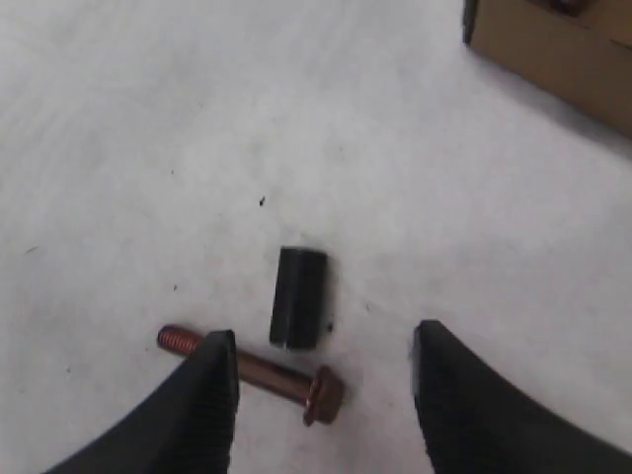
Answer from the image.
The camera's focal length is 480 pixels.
The distance from the camera to the black sleeve near column 298, row 311 comes out to 163 mm.
The distance from the camera to the copper bolt near column 258, row 373 is 168 mm.
The picture puts the point at column 296, row 262 at a depth of 166 mm.
